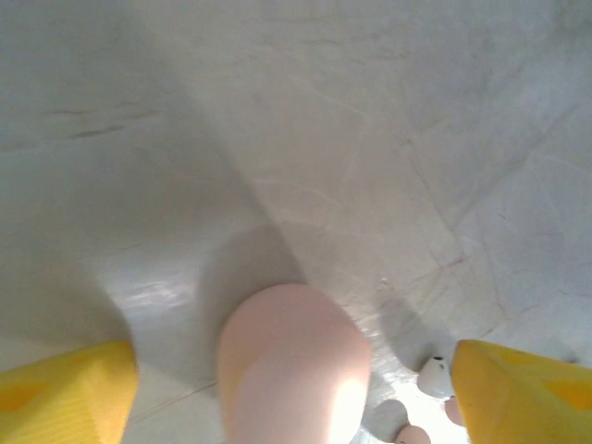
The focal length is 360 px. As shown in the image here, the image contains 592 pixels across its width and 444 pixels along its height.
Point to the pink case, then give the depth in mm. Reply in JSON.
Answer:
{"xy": [294, 356], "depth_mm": 82}

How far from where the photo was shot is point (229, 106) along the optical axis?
82 millimetres

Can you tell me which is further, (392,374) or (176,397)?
(392,374)

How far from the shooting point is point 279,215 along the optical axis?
98 millimetres

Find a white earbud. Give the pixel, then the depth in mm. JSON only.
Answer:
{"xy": [433, 377], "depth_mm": 147}

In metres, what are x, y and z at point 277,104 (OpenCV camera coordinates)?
(-0.003, -0.028, 0.086)

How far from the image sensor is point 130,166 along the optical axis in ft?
0.26

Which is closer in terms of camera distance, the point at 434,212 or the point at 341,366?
the point at 341,366

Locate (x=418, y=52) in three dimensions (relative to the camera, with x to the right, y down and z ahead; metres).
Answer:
(0.034, -0.046, 0.096)

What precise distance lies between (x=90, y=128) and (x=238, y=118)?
31mm

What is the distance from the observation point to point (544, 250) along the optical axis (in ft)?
0.52

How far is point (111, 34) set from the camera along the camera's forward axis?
0.224 ft

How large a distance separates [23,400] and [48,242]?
31 mm

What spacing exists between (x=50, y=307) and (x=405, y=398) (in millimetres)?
144

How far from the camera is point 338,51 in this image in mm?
87

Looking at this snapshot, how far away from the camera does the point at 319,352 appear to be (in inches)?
3.27

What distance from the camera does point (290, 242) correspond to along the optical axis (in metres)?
0.10

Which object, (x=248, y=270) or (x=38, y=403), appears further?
(x=248, y=270)

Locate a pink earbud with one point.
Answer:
[407, 433]

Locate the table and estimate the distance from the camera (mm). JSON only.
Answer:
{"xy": [370, 139], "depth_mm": 100}

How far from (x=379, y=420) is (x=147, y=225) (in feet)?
0.44
